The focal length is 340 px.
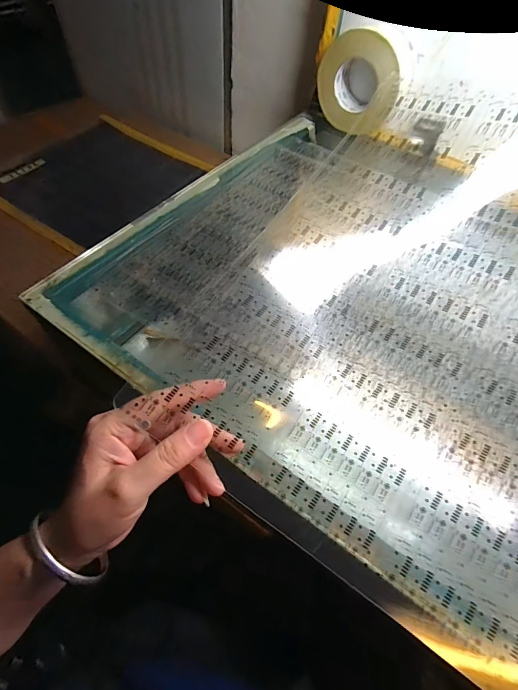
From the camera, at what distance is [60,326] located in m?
0.36

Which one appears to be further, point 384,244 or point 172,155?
point 172,155

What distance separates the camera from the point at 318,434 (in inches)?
9.08

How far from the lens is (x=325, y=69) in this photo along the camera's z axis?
585 millimetres

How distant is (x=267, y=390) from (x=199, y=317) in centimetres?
16.6

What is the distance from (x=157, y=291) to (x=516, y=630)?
390 mm

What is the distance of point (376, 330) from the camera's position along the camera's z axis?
10.18 inches

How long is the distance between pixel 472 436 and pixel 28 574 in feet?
0.96

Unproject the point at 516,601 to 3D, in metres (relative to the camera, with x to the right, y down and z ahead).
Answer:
(0.145, 0.145, 0.192)

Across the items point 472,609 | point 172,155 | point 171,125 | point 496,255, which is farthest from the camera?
point 171,125

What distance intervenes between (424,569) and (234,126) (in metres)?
1.00

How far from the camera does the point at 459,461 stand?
221 mm

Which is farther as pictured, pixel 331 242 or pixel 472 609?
pixel 331 242

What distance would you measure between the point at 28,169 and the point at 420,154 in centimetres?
92.4

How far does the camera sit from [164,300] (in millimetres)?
378

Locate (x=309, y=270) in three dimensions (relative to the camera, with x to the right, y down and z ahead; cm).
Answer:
(4.0, -6.0, 27.2)

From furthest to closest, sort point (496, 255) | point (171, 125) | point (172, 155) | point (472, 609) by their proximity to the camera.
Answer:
point (171, 125), point (172, 155), point (496, 255), point (472, 609)

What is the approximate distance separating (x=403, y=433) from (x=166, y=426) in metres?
0.16

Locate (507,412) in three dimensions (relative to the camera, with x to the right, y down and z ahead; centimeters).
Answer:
(16.7, 4.5, 22.8)

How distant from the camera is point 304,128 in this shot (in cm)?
64.3

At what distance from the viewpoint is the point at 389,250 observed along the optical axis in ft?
0.92

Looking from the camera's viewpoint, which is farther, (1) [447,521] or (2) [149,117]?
(2) [149,117]

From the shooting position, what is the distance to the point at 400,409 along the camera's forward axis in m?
0.24
